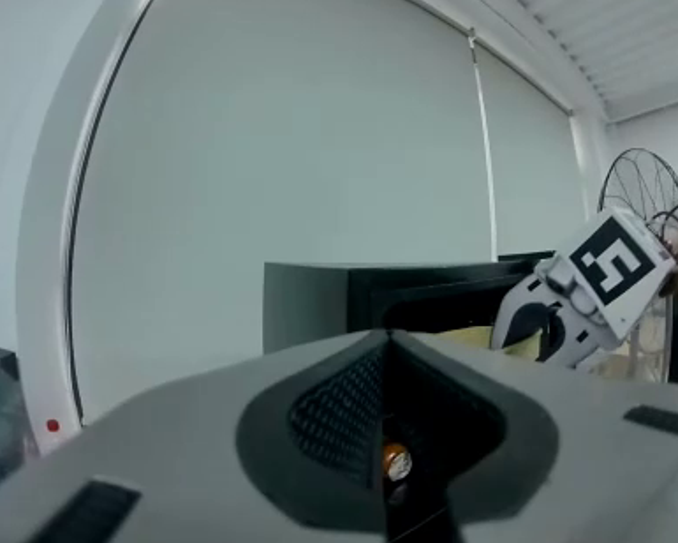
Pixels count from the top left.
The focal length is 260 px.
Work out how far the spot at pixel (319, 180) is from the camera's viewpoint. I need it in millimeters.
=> In camera coordinates, the spot at pixel (319, 180) has a depth of 930 mm.
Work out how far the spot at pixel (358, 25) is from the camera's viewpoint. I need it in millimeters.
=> In camera coordinates, the spot at pixel (358, 25) has a depth of 922 mm.
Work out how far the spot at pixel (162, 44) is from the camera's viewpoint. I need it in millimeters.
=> In camera coordinates, the spot at pixel (162, 44) has a depth of 646 mm.
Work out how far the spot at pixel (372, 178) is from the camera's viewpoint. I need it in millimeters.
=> In camera coordinates, the spot at pixel (372, 178) has a depth of 1012 mm.
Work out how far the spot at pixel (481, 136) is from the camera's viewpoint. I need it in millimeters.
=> In camera coordinates, the spot at pixel (481, 136) has a depth of 1284 mm.
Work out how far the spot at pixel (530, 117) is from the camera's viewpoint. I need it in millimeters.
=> In camera coordinates, the spot at pixel (530, 117) has a depth of 1543 mm.
